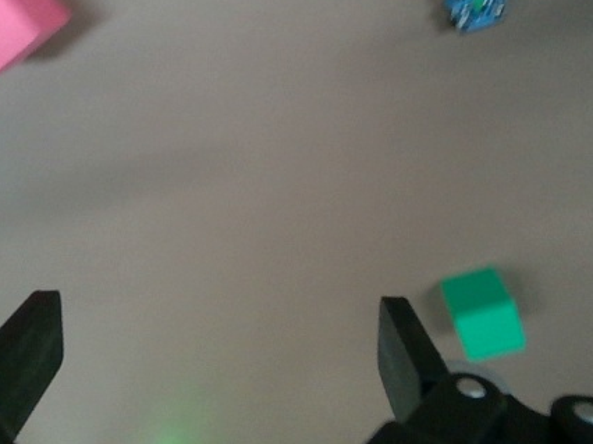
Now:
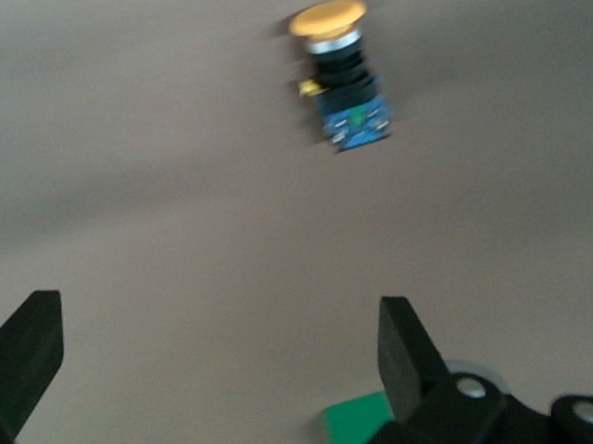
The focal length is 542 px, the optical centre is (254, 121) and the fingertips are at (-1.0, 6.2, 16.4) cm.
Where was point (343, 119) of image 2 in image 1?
[465, 6]
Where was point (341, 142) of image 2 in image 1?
[463, 26]
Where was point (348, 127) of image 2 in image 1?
[469, 13]
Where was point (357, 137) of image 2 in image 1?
[476, 21]
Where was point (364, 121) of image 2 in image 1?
[483, 8]
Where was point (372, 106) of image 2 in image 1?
out of view
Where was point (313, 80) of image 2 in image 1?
out of view
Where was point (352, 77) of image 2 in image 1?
out of view
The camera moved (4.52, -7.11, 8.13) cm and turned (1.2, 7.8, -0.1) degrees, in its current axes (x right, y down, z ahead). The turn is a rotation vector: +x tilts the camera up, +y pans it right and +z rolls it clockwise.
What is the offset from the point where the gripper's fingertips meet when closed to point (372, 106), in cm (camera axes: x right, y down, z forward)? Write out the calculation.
Same point in image 1: out of view, so can't triangulate
Depth by eye ≈ 29.8 cm
Right of the camera = (x - centre x) · depth / focal length = (372 - 254) · 29.8 / 542 = 6.5 cm
Down from the camera = (y - centre y) · depth / focal length = (106 - 121) · 29.8 / 542 = -0.8 cm
From the fingertips = (right, down, depth) - fingertips = (6.5, -0.8, 29.8) - (-1.0, 6.2, 16.4) = (7.5, -7.0, 13.4) cm
Would closing now pinch that exact spot? no
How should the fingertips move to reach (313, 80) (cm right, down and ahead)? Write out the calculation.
Same point in image 1: out of view, so can't triangulate
Depth by eye ≈ 30.0 cm
Right of the camera = (x - centre x) · depth / focal length = (313 - 254) · 30.0 / 542 = 3.3 cm
Down from the camera = (y - centre y) · depth / focal length = (80 - 121) · 30.0 / 542 = -2.3 cm
From the fingertips = (right, down, depth) - fingertips = (3.3, -2.3, 30.0) - (-1.0, 6.2, 16.4) = (4.3, -8.5, 13.6) cm
Would closing now pinch that exact spot? no
